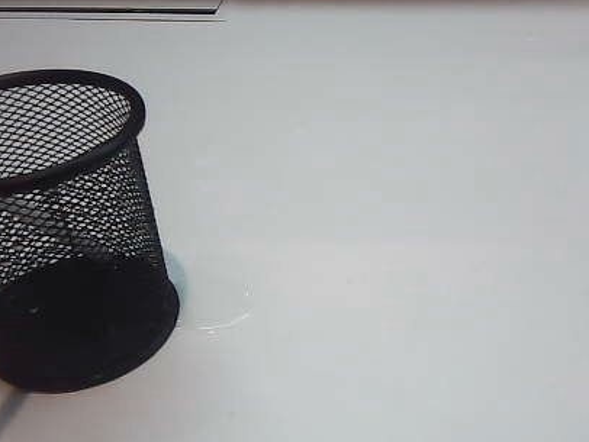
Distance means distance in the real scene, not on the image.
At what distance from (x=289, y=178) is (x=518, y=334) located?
0.546 feet

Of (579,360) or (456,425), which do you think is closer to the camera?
(456,425)

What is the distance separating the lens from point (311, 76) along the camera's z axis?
1.680 feet

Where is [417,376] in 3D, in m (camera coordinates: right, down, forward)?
(0.050, 0.063, 0.263)

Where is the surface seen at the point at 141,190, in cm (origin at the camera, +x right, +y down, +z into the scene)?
(-5.9, -1.2, 26.1)

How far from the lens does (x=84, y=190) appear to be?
0.236 m

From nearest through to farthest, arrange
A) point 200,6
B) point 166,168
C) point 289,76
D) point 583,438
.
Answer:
point 583,438 → point 166,168 → point 289,76 → point 200,6

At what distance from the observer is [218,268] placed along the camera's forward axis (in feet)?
1.065

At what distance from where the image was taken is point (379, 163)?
40.3 cm

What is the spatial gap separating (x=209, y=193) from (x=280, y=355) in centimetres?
13.5

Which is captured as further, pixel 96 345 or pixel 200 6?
pixel 200 6

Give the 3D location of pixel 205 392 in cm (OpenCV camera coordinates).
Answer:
(-3.5, 6.8, 26.0)

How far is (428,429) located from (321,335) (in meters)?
0.064

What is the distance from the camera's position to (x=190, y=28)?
1.981ft

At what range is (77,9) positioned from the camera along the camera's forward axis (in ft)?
2.145

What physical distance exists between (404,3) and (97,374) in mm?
502

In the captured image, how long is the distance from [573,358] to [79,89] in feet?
0.756

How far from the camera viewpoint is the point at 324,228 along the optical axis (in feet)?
1.146

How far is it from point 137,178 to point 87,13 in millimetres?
448

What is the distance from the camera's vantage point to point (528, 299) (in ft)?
0.975

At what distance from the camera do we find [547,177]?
0.383m

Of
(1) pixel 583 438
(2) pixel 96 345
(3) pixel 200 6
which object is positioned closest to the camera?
(1) pixel 583 438

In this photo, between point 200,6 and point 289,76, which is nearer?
point 289,76
